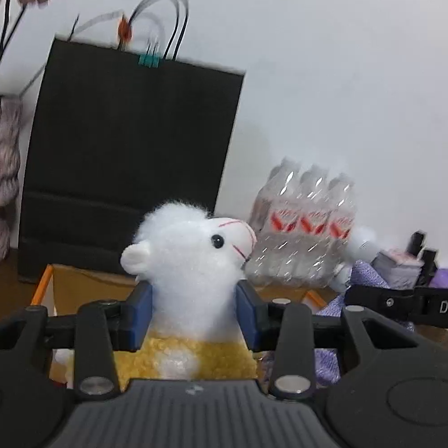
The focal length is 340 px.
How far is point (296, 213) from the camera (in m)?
0.553
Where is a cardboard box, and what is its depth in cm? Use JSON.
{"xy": [76, 286], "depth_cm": 35.4}
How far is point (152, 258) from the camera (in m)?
0.141
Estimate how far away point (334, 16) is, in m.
0.517
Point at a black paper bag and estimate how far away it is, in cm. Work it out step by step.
Pixel: (126, 160)
Edge pixels: (27, 155), (218, 193)
Size in the image = √((218 - 27)² + (193 - 155)²) = 195 px
True size ≈ 25.0 cm
Depth = focal length × true size / size in the image = 340 × 25.0 / 195 = 43.6 cm
